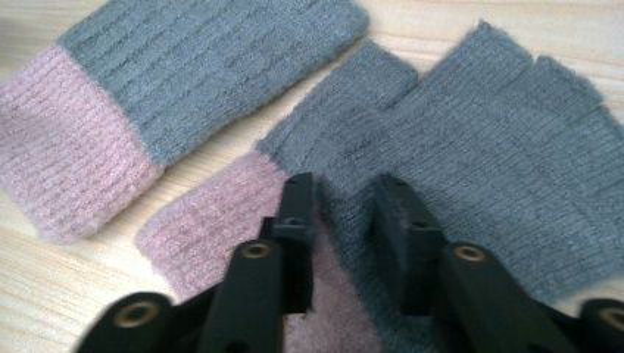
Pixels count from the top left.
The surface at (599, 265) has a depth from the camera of 8 centimetres.
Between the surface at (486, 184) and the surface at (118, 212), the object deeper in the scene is the surface at (118, 212).
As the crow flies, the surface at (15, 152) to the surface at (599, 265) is 20 centimetres.
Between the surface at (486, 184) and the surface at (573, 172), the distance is 2 centimetres.
